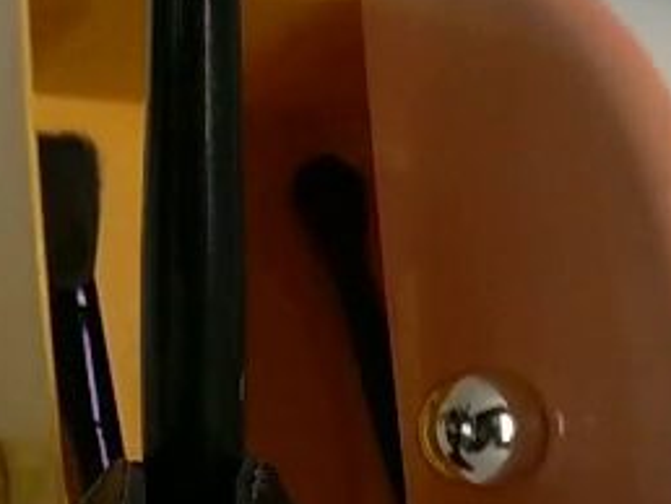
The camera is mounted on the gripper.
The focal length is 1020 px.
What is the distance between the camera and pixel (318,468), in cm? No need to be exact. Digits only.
28
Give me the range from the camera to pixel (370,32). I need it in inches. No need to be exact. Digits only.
9
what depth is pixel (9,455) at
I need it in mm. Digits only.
200
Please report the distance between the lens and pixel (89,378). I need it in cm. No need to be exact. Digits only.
25
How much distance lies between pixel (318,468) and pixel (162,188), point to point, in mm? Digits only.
169
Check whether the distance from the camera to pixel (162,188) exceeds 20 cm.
no
